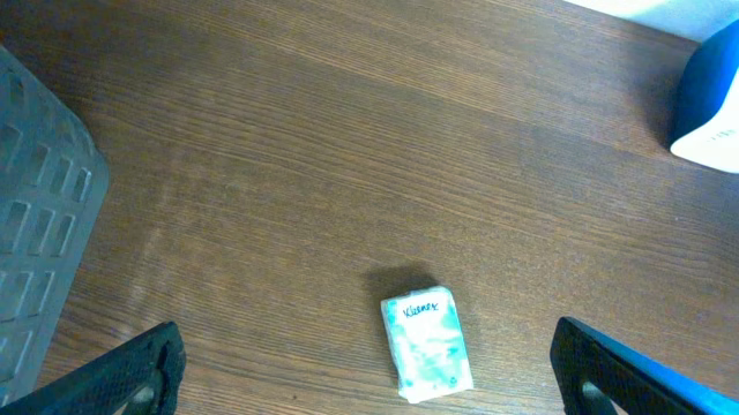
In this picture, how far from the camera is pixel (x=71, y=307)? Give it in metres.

It's roughly 0.275 m from the lens.

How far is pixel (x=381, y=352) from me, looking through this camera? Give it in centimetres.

Roughly 29.7 cm.

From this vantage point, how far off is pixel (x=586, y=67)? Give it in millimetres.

I'd estimate 376 mm.

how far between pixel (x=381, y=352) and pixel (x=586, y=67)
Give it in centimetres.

The distance is about 34.1 cm.

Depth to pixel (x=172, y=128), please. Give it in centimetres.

It's roughly 31.3 cm from the lens.

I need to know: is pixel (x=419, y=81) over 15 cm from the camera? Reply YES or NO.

YES

